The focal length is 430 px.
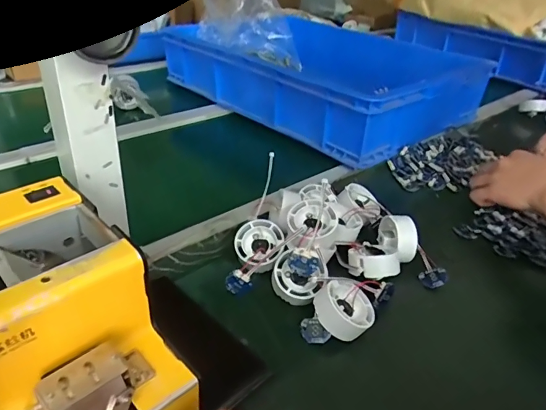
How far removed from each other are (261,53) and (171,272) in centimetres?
68.1

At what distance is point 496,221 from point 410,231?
178mm

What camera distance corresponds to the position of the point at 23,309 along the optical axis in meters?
0.226

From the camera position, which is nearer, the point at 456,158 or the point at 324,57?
the point at 456,158

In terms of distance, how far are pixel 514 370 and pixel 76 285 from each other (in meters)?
0.409

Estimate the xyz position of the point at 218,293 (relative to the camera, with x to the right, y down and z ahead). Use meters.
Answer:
(-0.056, 0.092, 0.441)

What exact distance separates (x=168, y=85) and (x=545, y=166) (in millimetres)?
828

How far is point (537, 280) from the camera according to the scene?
20.17 inches

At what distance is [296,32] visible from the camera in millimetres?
1024

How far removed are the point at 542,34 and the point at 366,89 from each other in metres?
0.554

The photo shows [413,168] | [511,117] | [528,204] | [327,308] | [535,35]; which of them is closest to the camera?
[327,308]

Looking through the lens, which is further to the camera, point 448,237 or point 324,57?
point 324,57

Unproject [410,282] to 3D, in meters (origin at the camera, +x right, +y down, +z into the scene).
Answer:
(0.153, 0.086, 0.476)

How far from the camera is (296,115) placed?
738 millimetres

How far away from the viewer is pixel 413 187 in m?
0.654

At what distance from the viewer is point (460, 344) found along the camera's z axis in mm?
433

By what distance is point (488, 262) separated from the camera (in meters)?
0.534

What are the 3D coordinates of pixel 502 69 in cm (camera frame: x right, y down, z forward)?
(63.0, -37.3, 117.7)

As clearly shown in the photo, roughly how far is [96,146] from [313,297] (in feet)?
0.789

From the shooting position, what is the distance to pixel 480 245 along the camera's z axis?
0.551 meters

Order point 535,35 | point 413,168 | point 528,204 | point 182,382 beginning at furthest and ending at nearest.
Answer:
point 535,35, point 413,168, point 528,204, point 182,382

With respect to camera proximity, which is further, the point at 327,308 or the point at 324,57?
the point at 324,57

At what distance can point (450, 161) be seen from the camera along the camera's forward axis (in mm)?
715
